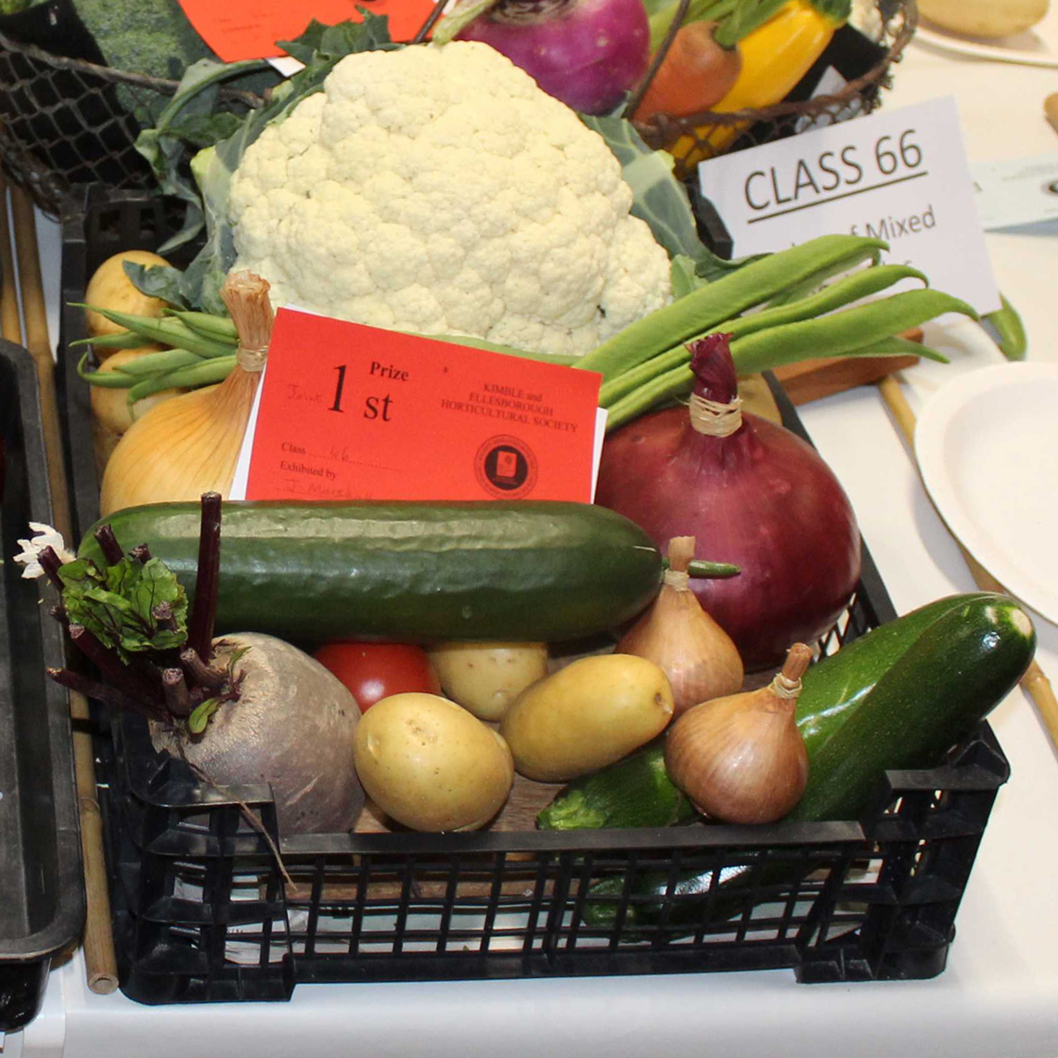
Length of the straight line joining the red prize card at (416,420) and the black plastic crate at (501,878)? It comes to 19.7 centimetres.
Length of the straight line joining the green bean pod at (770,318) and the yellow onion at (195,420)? It comes to 25.2 centimetres.
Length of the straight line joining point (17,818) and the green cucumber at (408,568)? It comes to 18.2 centimetres.
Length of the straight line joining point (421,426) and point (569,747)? It comes to 14.9 centimetres.
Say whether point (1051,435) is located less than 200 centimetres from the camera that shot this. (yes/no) yes
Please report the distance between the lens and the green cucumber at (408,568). Looks like 71.7 centimetres.
